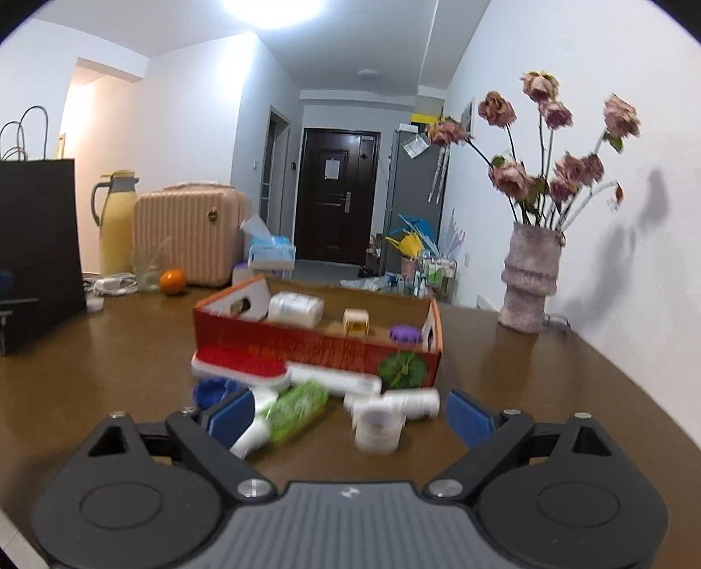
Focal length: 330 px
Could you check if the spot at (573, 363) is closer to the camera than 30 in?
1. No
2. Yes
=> 2
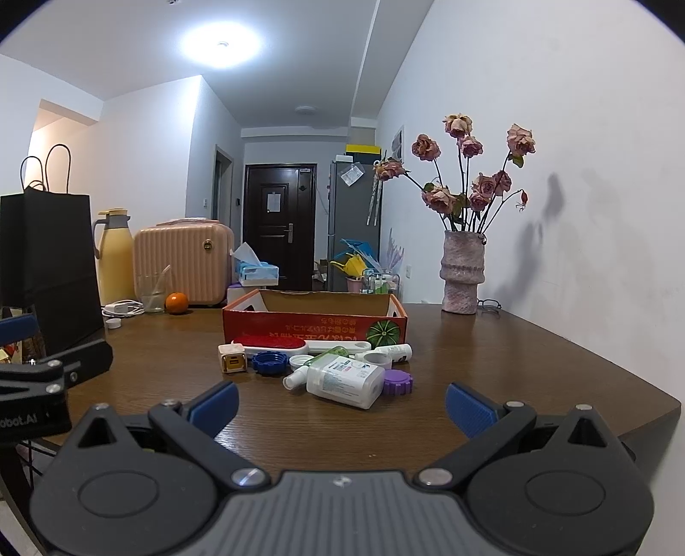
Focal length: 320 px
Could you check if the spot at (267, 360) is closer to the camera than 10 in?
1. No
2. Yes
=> 1
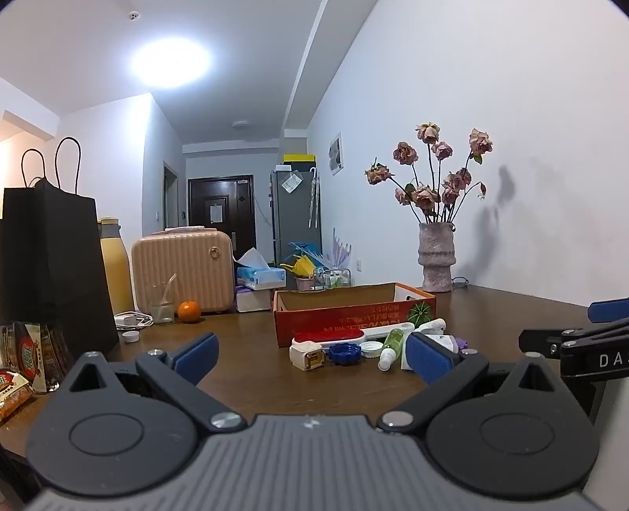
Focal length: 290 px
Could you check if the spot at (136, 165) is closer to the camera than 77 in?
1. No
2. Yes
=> 1
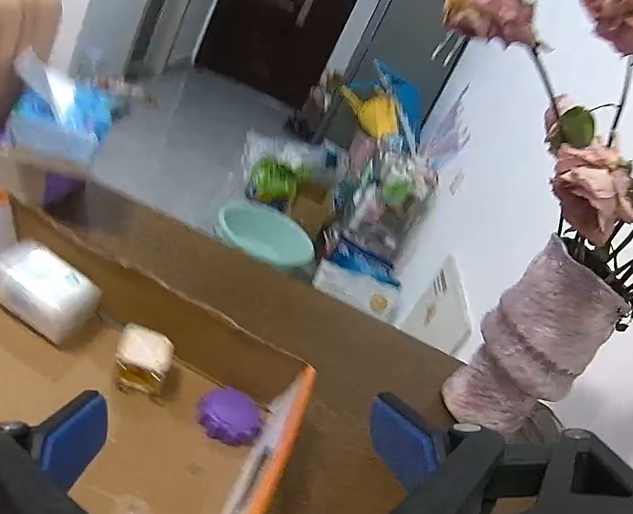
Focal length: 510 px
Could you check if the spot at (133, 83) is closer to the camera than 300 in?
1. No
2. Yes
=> 2
